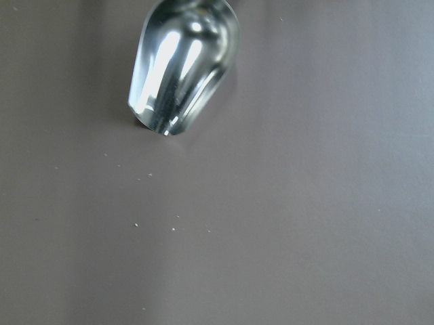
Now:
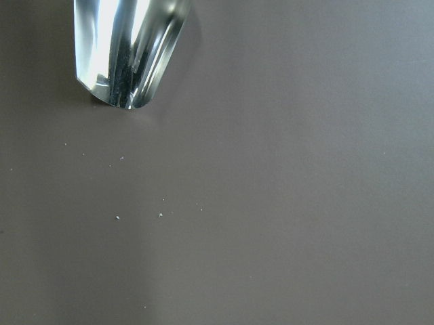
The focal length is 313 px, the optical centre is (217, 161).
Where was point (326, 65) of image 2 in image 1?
[339, 126]
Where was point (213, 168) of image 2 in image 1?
[226, 197]
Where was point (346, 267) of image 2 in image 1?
[330, 307]
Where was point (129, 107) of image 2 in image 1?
[166, 133]
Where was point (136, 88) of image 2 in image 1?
[176, 118]
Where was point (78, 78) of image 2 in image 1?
[128, 103]
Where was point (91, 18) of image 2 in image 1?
[151, 57]
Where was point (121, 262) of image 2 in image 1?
[132, 265]
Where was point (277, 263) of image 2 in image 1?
[268, 292]
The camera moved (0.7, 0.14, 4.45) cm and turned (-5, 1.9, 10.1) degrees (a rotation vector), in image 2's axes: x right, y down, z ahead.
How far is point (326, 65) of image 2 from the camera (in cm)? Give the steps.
Same point in image 1: (339, 126)
Lens distortion: small
With the camera's turn undone = (339, 126) rotated by (5, -1.9, -10.1) degrees = (319, 79)
Shift in y = 79 - 65 = 14 px
Pixels from centre = 79 - 161 = -82 px
Depth = (focal length * move down - pixels from centre * move ahead) / shift = (313 * 0.14 - (-82) * 4.45) / 14 = (43.82 - (-364.9)) / 14 = 408.72 / 14 = 29.2 cm
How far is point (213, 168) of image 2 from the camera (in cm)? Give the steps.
Same point in image 1: (226, 197)
Lens distortion: small
With the camera's turn undone = (226, 197) rotated by (5, -1.9, -10.1) degrees = (219, 168)
Shift in x = 219 - 213 = 6 px, too small to triangulate
Depth ~ 29.6 cm
